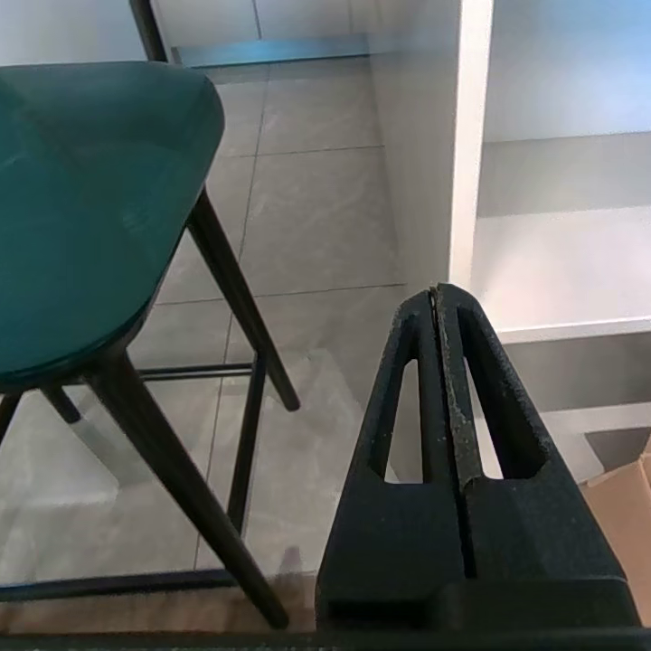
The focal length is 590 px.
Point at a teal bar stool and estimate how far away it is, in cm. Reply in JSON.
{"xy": [6, 179], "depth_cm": 30.3}
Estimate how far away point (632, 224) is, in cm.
60.9
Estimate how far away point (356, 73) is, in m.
1.96
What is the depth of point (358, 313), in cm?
118.4
